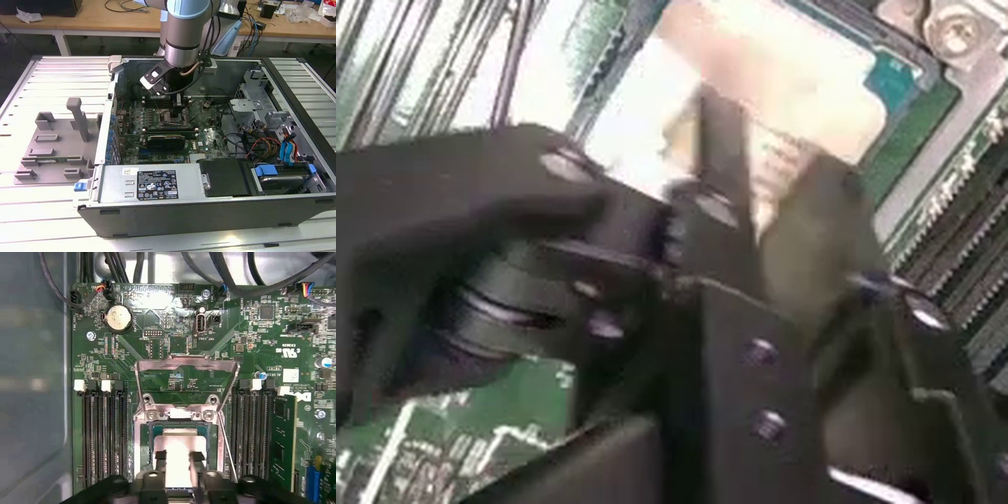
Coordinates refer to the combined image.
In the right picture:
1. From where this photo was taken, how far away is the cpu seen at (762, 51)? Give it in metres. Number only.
0.159
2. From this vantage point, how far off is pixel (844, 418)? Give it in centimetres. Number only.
11.4
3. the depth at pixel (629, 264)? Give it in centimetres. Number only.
10.6
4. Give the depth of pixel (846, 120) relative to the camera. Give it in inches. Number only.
6.5
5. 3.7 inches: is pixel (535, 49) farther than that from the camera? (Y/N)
Y
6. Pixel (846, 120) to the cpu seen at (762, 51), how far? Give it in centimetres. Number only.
1.9
